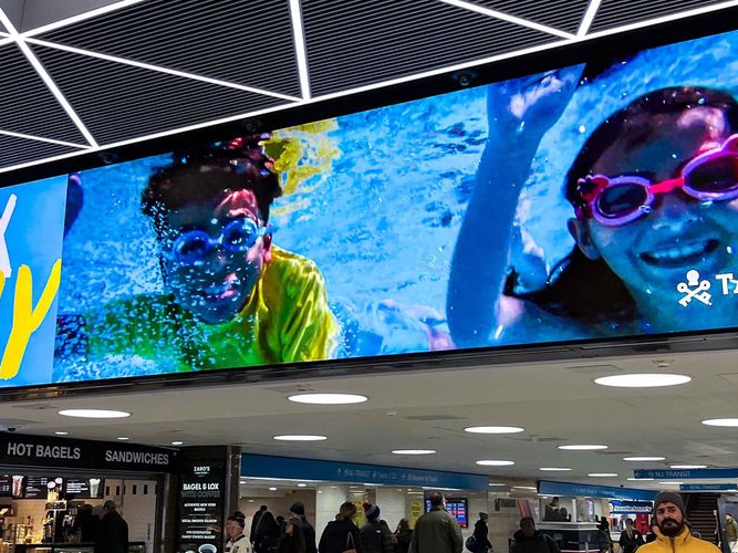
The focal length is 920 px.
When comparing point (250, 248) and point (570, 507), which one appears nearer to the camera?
point (250, 248)

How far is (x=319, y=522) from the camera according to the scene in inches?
1006

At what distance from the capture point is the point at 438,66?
576 centimetres

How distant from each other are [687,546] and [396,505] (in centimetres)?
2332

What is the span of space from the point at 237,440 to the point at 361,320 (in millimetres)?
8779

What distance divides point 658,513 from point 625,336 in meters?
0.94

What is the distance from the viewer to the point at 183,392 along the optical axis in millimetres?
7071

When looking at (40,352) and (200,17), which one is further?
(40,352)

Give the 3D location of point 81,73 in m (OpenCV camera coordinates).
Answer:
(-1.87, -1.32, 5.93)

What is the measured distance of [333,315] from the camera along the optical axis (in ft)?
19.4

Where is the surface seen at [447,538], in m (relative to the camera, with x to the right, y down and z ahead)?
(0.97, 3.23, 11.29)

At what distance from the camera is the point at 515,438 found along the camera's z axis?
13.2m

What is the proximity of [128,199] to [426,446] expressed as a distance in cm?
883

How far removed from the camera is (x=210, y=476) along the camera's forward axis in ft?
48.5

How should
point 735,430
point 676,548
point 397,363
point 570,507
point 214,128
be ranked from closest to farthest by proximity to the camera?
point 676,548 < point 397,363 < point 214,128 < point 735,430 < point 570,507

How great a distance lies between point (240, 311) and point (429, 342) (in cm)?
146

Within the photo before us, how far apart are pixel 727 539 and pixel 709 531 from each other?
10.9 feet

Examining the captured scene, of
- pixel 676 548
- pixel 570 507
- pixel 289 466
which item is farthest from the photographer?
pixel 570 507

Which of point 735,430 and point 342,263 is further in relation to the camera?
point 735,430

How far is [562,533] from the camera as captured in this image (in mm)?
25851

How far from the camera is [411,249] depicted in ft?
18.8

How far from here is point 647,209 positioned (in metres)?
4.99

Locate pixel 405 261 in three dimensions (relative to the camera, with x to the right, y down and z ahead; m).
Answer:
(0.23, -0.09, 5.75)
